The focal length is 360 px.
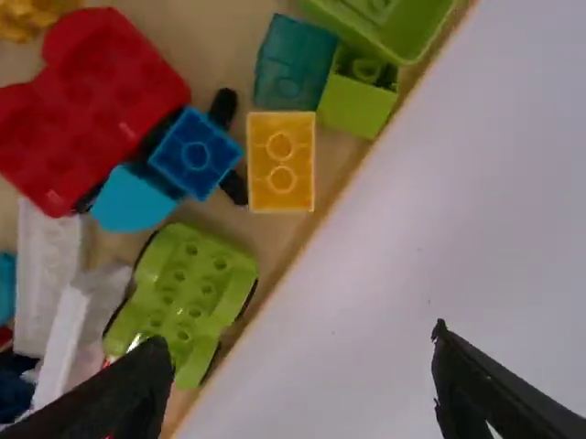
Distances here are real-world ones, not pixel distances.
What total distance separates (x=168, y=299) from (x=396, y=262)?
0.434 feet

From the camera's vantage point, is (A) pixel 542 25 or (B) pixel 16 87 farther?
(A) pixel 542 25

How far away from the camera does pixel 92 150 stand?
0.546 feet

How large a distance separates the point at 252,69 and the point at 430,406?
24.2 centimetres

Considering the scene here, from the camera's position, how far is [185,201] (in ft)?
0.660

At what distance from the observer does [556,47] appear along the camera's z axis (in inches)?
7.30

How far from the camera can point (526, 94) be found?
0.191 m

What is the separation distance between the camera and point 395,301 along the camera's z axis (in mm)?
222

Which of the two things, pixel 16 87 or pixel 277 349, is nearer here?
pixel 16 87

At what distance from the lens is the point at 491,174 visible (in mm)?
202

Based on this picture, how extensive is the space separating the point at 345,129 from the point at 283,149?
33 millimetres

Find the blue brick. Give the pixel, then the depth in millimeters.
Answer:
(196, 154), 170 millimeters

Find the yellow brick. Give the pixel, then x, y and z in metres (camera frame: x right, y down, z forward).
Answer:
(281, 163), at (-0.010, -0.029, 0.175)

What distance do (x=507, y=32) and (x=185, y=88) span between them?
166 mm

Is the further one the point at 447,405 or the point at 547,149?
the point at 547,149

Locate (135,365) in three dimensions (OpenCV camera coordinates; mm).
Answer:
(-36, 31, 76)

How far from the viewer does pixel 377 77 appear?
0.165m

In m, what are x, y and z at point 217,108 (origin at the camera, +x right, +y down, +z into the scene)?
(-0.043, -0.059, 0.182)

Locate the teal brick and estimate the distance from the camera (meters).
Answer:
[293, 65], 0.169 meters

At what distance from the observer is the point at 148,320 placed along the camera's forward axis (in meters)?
0.195
